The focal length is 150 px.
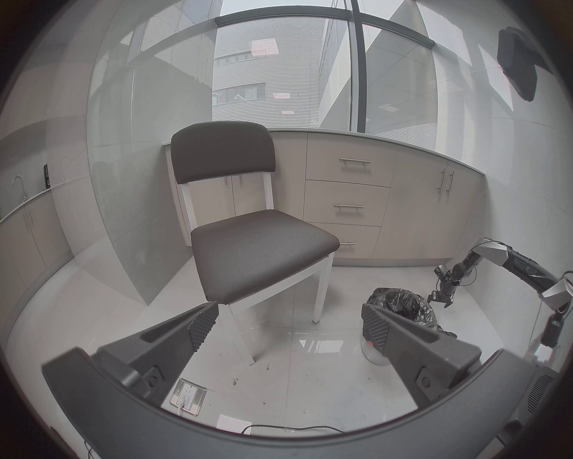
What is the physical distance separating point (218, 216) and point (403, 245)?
1.14m

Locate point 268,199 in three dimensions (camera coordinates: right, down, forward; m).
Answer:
(-0.081, -0.137, 0.689)

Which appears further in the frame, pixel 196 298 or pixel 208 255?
pixel 196 298

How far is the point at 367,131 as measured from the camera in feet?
3.14

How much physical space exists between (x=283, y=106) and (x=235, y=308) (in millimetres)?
1303

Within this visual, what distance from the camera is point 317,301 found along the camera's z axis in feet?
1.88

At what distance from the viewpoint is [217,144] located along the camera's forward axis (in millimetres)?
463

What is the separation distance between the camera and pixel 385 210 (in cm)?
74.8

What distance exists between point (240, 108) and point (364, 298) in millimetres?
1581

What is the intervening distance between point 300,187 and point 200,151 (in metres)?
0.47

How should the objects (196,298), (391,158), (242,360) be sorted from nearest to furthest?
(242,360)
(391,158)
(196,298)

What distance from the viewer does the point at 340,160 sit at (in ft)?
2.17

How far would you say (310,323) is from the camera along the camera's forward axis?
0.64 meters

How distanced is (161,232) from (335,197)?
974 mm

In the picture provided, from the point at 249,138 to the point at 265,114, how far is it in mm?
745

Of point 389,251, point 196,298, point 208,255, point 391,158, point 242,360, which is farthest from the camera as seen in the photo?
point 389,251

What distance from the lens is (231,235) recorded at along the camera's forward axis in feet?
1.47

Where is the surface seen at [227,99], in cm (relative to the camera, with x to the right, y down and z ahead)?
(-48.1, -106.0, 97.1)

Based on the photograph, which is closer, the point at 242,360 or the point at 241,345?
the point at 241,345

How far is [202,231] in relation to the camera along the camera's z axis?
0.48m

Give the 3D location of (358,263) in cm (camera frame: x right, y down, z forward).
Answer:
(49.0, 22.6, 98.4)

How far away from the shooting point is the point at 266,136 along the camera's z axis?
0.56m

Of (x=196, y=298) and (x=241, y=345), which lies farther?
(x=196, y=298)
